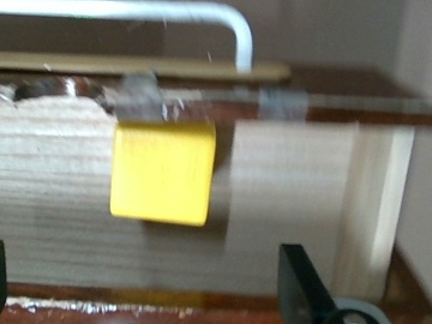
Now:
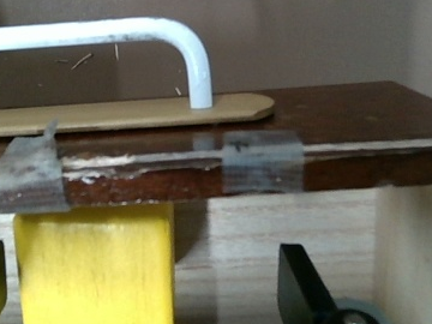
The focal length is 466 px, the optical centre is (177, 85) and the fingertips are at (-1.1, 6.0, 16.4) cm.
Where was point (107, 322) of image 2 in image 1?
[166, 199]
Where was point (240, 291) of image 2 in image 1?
[247, 203]
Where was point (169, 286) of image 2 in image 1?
[209, 181]
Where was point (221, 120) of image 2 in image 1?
[257, 79]
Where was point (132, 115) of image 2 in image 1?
[199, 70]
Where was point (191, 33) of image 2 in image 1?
[244, 21]
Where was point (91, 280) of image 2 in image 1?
[160, 171]
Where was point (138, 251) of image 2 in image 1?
[193, 155]
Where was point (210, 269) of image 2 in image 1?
[228, 186]
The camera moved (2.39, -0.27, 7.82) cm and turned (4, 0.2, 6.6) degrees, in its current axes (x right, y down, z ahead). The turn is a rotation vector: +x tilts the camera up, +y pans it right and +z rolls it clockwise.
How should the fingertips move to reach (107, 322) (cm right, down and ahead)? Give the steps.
Same point in image 1: (166, 199)
Lens distortion: small
With the camera's turn undone = (166, 199) rotated by (-4, -0.2, -6.6) degrees = (179, 235)
Disparity in y = 235 - 322 = -87 px
Pixels from centre = 235 - 85 = 150 px
Depth = (focal length × move down - pixels from centre × move ahead) / disparity = (466 × (-0.27) - 150 × 7.82) / (-87) = (-125.82 - 1173) / (-87) = -1298.82 / (-87) = 14.9 cm
Right of the camera = (x - centre x) × depth / focal length = (107 - 177) × 14.9 / 466 = -2.2 cm
Down from the camera = (y - centre y) × depth / focal length = (322 - 85) × 14.9 / 466 = 7.6 cm
From the fingertips = (right, down, depth) - fingertips = (-2.2, 7.6, 14.9) - (-1.1, 6.0, 16.4) = (-1.1, 1.6, -1.5) cm
Between the fingers? maybe
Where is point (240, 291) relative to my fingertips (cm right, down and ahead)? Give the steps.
Same point in image 1: (247, 203)
Lens distortion: small
With the camera's turn undone = (247, 203) rotated by (-4, -0.2, -6.6) degrees = (262, 229)
Disparity in y = 229 - 291 = -62 px
Pixels from centre = 229 - 85 = 144 px
Depth = (focal length × move down - pixels from centre × move ahead) / disparity = (466 × (-0.27) - 144 × 7.82) / (-62) = (-125.82 - 1126.08) / (-62) = -1251.9 / (-62) = 20.2 cm
Right of the camera = (x - centre x) × depth / focal length = (240 - 177) × 20.2 / 466 = 2.7 cm
Down from the camera = (y - centre y) × depth / focal length = (291 - 85) × 20.2 / 466 = 8.9 cm
From the fingertips = (right, down, depth) - fingertips = (2.7, 8.9, 20.2) - (-1.1, 6.0, 16.4) = (3.8, 2.9, 3.8) cm
Between the fingers? no
